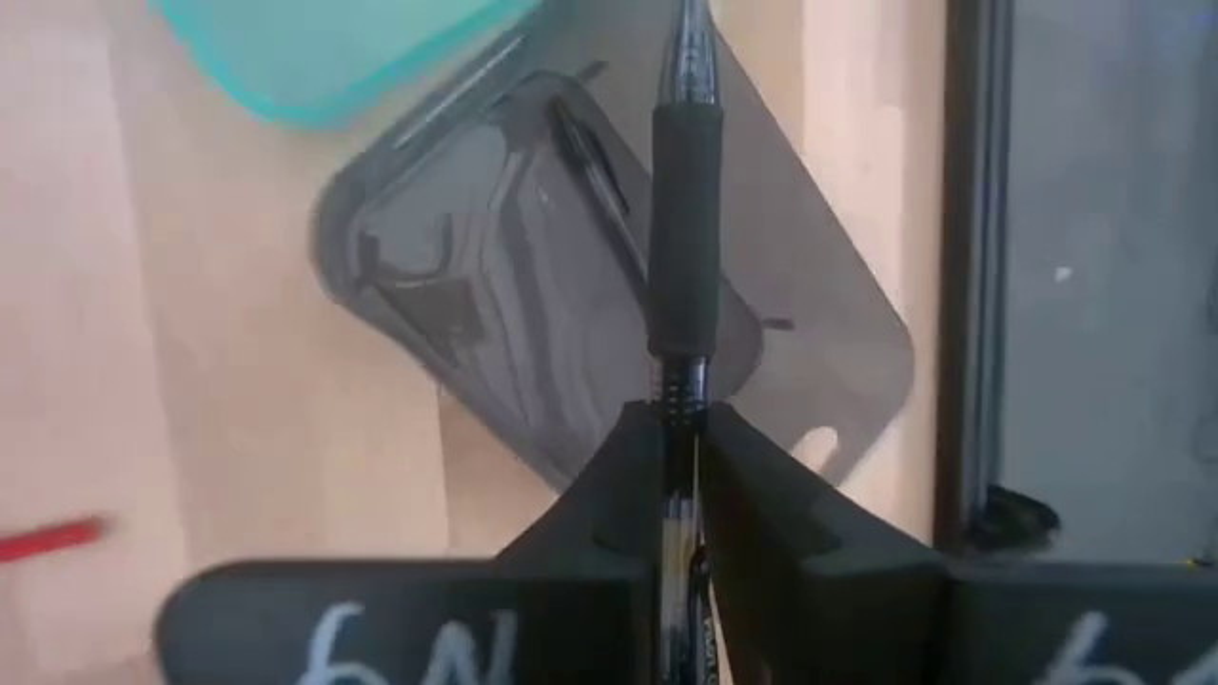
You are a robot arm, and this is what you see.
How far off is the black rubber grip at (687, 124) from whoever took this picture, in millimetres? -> Approximately 95 mm.
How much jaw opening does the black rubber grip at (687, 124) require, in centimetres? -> 1.0 cm
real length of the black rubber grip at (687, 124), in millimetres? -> Estimated 38 mm.
